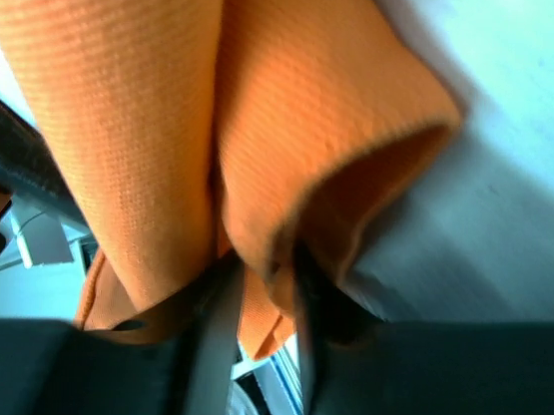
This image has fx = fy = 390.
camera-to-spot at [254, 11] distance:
6 cm.
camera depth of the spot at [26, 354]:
3 cm.
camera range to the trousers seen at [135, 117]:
7 cm.
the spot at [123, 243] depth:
9 cm.
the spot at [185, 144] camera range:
7 cm.
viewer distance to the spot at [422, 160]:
6 cm.
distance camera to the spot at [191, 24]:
6 cm.
